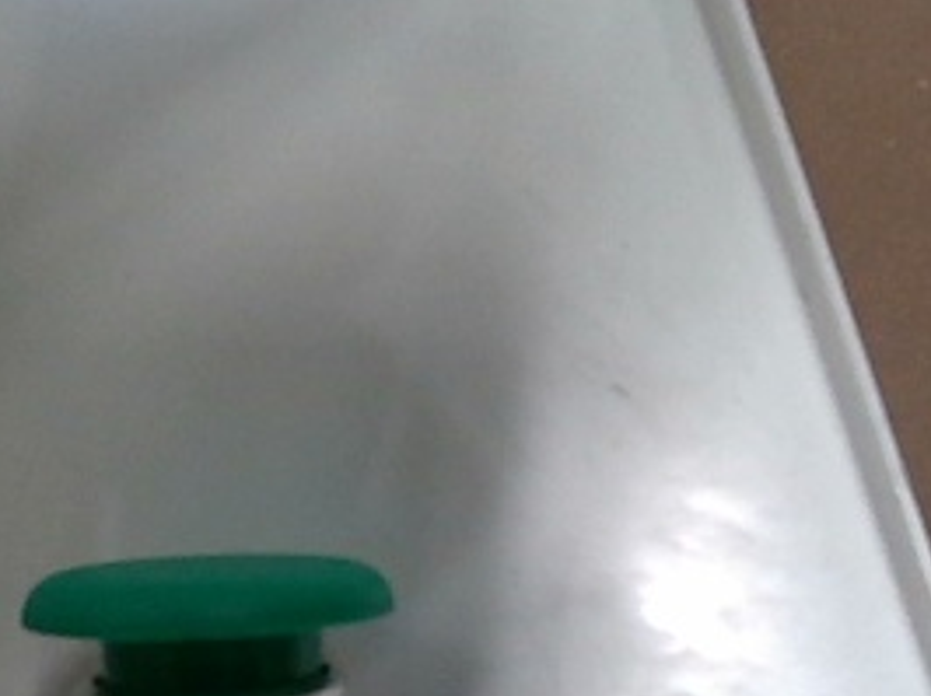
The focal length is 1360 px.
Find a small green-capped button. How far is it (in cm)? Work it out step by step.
Position in the image: (194, 631)
Opposite edges: (65, 636), (362, 619)
Size in pixels = sqrt((362 - 65)**2 + (636 - 619)**2) = 297 px
Real size ~ 3.0 cm
Depth = focal length * real size / size in pixels = 1360 * 3.0 / 297 = 13.7 cm
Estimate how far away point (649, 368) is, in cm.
16.5
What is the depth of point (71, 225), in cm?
16.6
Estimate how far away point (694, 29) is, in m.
0.162
